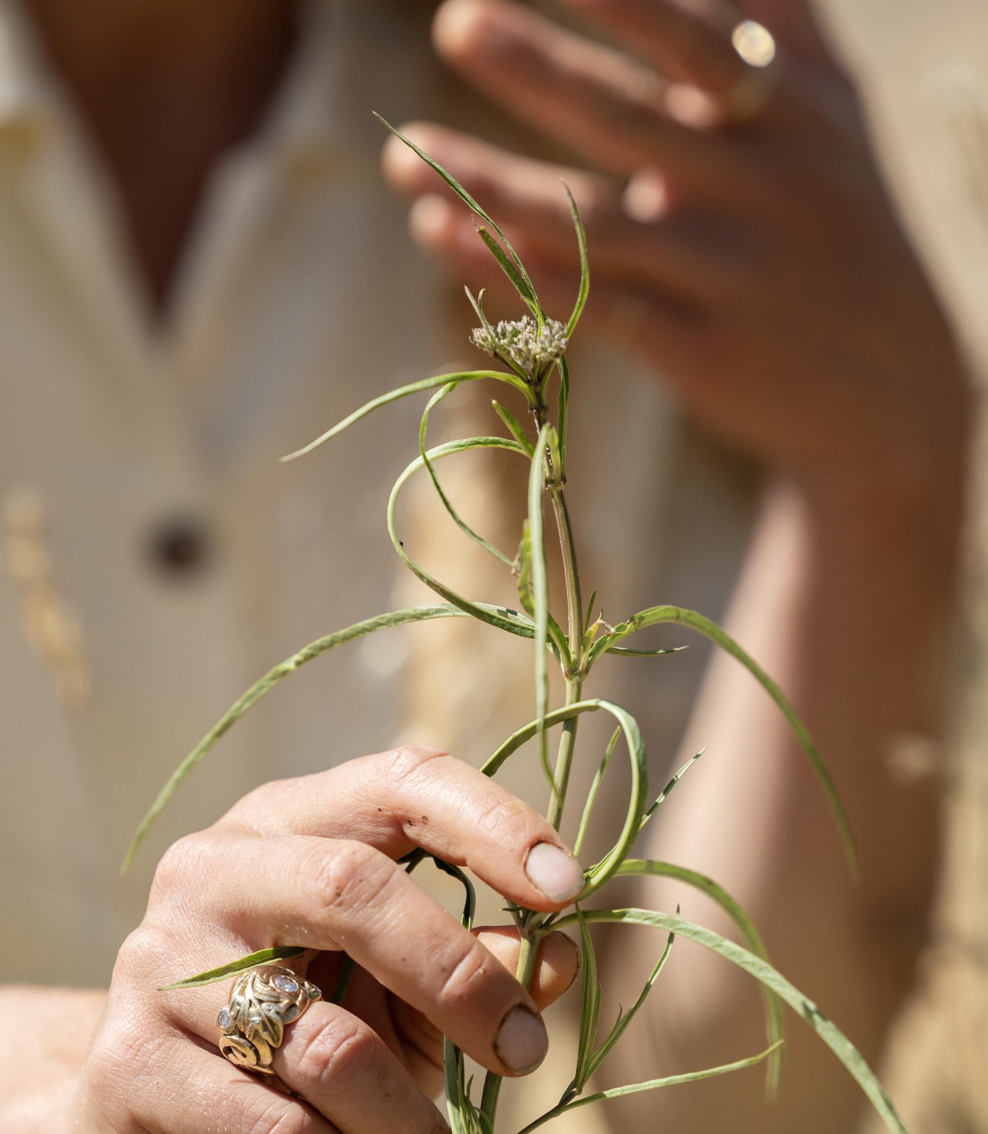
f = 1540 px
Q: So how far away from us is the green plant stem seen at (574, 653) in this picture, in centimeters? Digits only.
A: 30.7
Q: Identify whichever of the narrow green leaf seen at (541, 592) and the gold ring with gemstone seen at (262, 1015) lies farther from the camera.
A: gold ring with gemstone
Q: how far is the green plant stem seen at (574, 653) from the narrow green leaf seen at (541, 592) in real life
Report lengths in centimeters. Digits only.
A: 5.6
